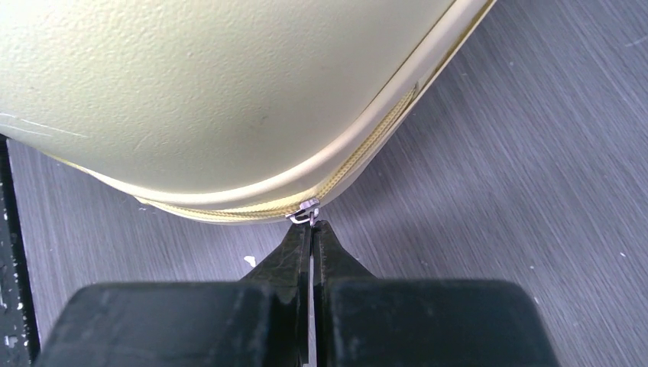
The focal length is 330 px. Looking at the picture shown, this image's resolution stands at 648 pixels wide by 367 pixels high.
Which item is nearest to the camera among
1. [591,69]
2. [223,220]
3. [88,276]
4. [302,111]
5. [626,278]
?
[302,111]

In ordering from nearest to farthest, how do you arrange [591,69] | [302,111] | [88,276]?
[302,111], [591,69], [88,276]

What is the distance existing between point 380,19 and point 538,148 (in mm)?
220

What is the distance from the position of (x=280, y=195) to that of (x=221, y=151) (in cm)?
3.3

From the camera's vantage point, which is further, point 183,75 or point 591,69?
point 591,69

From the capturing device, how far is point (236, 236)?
0.261 m

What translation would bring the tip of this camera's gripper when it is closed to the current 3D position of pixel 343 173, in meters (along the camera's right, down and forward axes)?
(0.011, -0.023, -0.029)

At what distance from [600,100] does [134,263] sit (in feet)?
1.247

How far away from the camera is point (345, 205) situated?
0.253 m

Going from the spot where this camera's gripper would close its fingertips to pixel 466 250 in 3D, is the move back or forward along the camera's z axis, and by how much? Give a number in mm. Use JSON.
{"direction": "forward", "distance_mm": 85}

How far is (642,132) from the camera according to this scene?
0.232 m

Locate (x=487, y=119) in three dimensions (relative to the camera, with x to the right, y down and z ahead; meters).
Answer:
(0.127, -0.052, 0.249)

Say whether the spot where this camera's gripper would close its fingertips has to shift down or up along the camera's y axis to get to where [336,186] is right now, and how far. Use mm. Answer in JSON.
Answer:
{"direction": "up", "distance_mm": 19}

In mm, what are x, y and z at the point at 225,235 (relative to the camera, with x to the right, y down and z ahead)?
(-75, 38, 263)

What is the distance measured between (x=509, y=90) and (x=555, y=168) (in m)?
0.067

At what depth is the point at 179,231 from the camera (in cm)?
26.9

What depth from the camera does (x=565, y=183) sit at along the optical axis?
9.15 inches

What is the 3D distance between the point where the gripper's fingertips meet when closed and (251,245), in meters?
0.123

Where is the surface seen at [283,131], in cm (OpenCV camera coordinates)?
(-1.0, -1.5, 9.0)

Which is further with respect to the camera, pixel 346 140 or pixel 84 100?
pixel 346 140

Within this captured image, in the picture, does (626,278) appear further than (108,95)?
Yes

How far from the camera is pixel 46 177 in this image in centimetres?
29.8

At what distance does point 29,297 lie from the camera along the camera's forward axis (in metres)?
0.279

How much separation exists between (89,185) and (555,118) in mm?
384

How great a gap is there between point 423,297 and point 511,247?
23.5 centimetres

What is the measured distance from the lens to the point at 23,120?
6.8cm

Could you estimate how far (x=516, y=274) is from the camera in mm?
227
